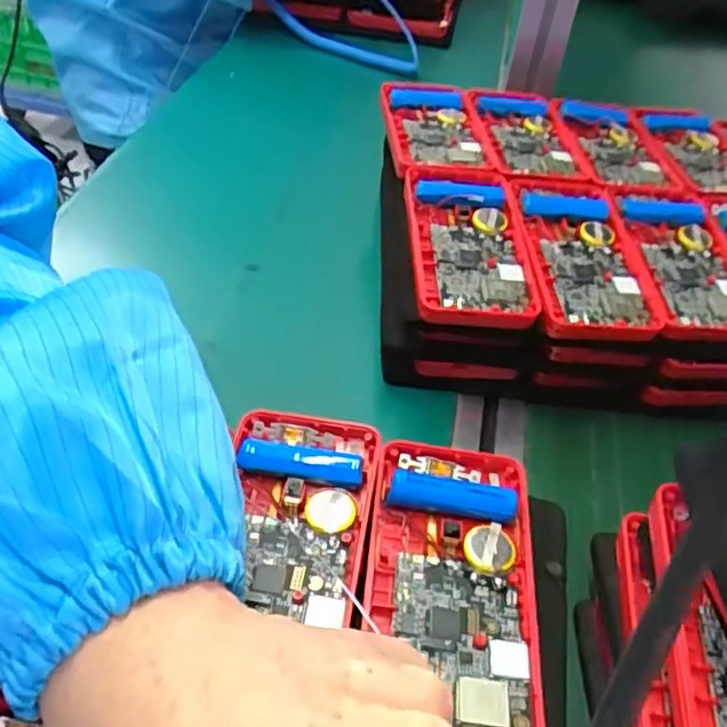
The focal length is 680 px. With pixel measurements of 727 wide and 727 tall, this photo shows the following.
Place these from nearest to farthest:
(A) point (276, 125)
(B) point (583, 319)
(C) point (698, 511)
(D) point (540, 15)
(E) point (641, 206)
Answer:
(C) point (698, 511), (B) point (583, 319), (E) point (641, 206), (D) point (540, 15), (A) point (276, 125)

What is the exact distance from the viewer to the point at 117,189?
106.4 centimetres

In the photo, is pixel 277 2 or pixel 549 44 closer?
pixel 549 44

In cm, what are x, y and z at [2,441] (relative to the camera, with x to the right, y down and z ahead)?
(-8.5, 1.9, 16.2)

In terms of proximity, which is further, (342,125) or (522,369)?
(342,125)

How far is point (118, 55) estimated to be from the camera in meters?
0.904

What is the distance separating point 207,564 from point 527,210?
0.296 metres

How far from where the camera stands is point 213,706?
148 millimetres

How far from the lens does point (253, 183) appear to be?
1032 millimetres

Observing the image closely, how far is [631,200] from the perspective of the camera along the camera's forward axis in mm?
407

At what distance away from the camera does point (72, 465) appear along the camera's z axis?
0.168 m

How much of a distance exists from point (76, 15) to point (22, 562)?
0.924m

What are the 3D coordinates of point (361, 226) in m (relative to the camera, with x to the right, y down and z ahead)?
(-0.002, -0.182, 0.912)

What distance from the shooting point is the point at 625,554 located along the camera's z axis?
285mm

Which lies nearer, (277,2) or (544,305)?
(544,305)

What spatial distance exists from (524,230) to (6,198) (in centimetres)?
26.0

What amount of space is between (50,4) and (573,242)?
2.797 feet

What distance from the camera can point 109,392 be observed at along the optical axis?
183 mm

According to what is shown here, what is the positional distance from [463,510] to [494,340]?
0.122 metres

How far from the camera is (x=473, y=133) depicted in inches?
17.95

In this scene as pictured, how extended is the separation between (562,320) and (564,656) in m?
0.156

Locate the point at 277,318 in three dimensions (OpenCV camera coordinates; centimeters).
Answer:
(-14.3, -7.5, 113.5)

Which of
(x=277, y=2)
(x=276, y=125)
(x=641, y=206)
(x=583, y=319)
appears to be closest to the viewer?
(x=583, y=319)
